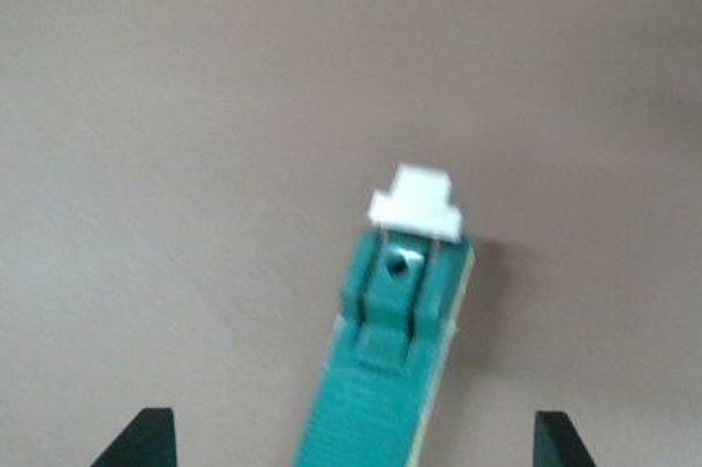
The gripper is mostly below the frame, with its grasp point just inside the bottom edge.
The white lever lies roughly 4.8 inches from the fingertips.
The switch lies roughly 3.6 inches from the fingertips.
